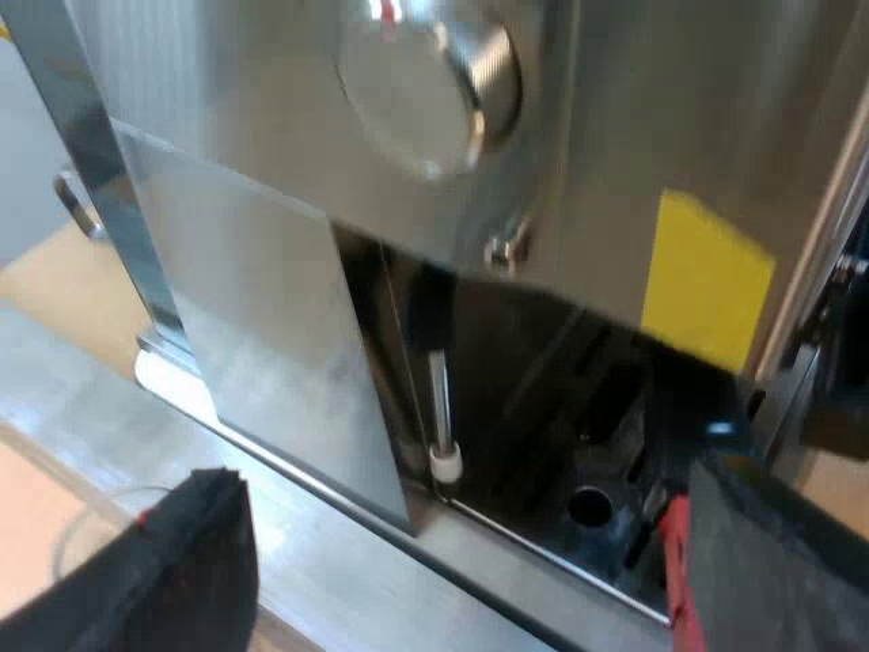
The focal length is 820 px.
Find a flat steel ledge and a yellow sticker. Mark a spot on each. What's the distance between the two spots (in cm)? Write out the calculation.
Flat steel ledge: pixel (340, 545), depth ~ 35.1 cm
Yellow sticker: pixel (706, 279), depth ~ 17.8 cm
Offset in the image plane ~ 14.1 cm
Depth offset = 35.1 - 17.8 = 17.3 cm
Straight-line distance = sqrt(offset in the image plane**2 + depth offset**2) = sqrt(14.1**2 + 17.3**2) = 22.3 cm
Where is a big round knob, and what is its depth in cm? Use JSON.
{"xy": [428, 76], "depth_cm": 16.5}
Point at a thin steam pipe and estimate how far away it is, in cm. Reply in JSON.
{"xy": [440, 408], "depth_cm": 30.2}
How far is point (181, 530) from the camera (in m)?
0.10
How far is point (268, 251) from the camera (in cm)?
26.8
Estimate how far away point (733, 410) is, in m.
0.21
